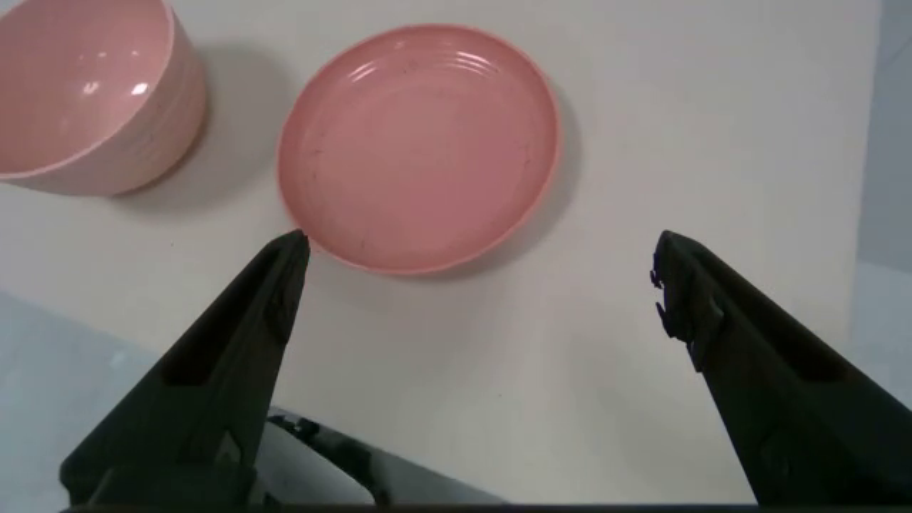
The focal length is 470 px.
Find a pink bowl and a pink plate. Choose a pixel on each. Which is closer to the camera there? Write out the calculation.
Pink bowl: at (87, 87), depth: about 32.3 cm
Pink plate: at (418, 147), depth: about 29.0 cm
Depths: 29.0 < 32.3
Closer: pink plate
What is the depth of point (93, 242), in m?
0.305
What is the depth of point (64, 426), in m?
0.269
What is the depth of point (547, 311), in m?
0.239
